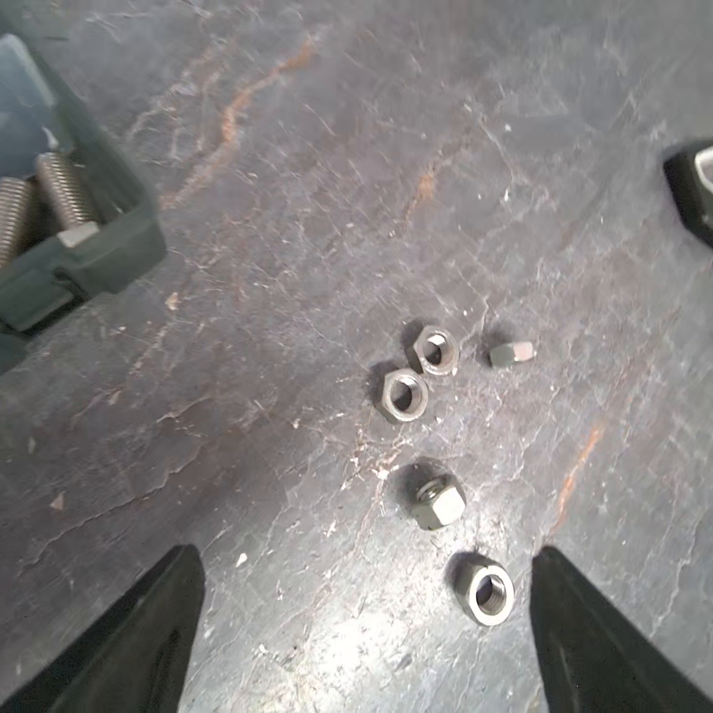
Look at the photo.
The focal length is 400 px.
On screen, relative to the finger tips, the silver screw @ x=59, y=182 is higher.
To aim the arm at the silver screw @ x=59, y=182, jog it 0.125 m left and 0.070 m up.
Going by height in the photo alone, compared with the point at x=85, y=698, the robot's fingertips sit higher.
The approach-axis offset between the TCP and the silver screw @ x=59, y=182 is 0.118 m.
